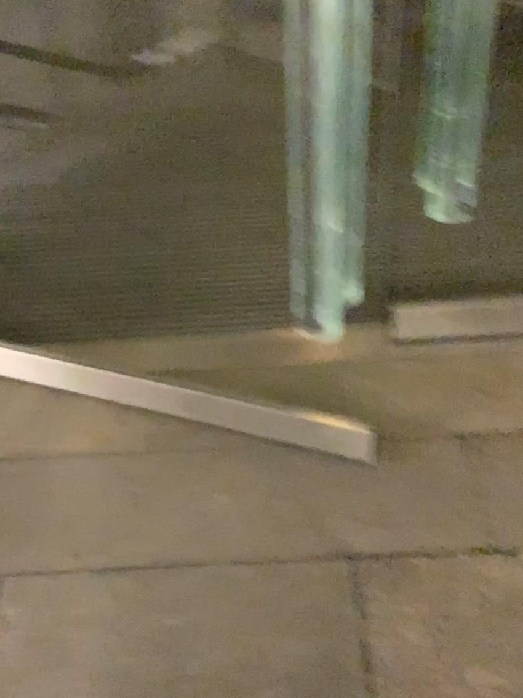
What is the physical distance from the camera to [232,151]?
3527mm

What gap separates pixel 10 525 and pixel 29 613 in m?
0.26

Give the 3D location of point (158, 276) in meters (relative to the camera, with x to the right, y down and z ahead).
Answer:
(-0.31, -0.22, 2.99)

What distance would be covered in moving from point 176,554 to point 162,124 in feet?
6.70

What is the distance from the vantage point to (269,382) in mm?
2561

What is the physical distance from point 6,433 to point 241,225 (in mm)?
1103

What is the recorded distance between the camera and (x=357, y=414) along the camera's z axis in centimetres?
246

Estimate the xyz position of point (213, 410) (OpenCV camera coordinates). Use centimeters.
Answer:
(-12, 15, 241)

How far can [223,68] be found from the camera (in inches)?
160

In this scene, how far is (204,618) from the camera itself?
2.02 metres

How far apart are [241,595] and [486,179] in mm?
1822

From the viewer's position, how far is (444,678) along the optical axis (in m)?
1.89

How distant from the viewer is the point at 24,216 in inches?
129

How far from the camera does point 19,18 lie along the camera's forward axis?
4629 mm

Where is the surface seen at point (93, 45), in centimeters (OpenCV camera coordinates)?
(-74, -133, 434)

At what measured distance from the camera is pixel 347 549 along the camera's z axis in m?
2.15

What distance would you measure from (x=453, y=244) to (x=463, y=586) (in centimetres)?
128
